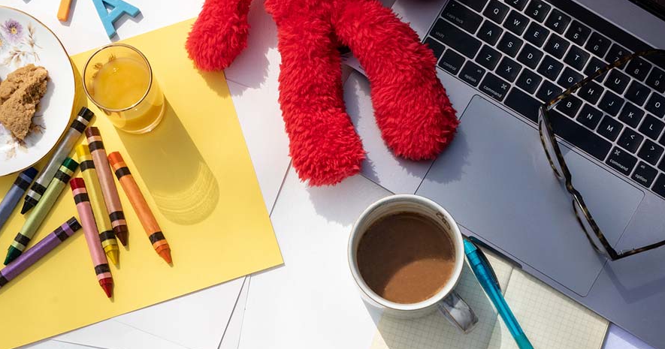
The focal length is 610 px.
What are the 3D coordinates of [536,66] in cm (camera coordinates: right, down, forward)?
(22, -12, 66)

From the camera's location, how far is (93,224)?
69 centimetres

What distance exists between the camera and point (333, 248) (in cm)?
68

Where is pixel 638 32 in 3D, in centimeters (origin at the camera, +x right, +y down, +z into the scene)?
(34, -16, 67)

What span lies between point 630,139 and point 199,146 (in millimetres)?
476

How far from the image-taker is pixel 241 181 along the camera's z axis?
69 cm

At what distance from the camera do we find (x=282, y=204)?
689 millimetres

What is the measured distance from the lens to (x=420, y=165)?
2.16 ft

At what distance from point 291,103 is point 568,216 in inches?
12.7

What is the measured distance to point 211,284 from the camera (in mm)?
678

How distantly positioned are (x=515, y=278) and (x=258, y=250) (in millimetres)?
286

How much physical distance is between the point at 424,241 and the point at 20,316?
1.49 ft

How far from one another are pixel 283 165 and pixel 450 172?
0.61 feet

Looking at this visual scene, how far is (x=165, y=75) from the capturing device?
710 mm

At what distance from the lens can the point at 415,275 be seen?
62 cm

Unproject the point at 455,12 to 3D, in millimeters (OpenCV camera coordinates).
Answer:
(136, -179, 667)

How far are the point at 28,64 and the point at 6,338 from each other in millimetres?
309

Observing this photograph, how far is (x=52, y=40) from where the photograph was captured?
70 cm
